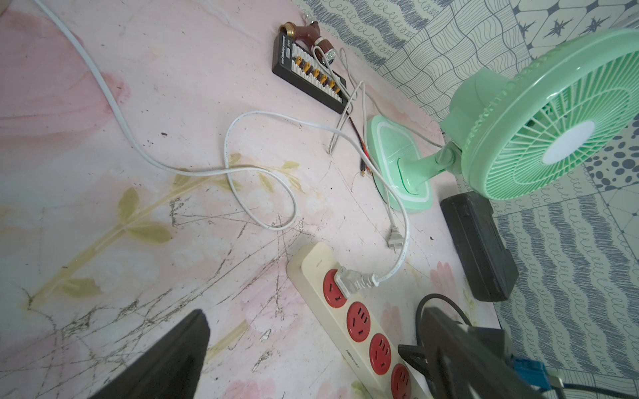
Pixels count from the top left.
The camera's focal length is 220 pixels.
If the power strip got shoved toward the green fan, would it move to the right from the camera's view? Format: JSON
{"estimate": "yes"}
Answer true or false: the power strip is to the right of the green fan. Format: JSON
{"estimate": "false"}
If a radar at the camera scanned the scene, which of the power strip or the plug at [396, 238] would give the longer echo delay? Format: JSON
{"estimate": "the plug"}
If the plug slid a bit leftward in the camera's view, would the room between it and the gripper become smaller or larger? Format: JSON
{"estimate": "smaller"}
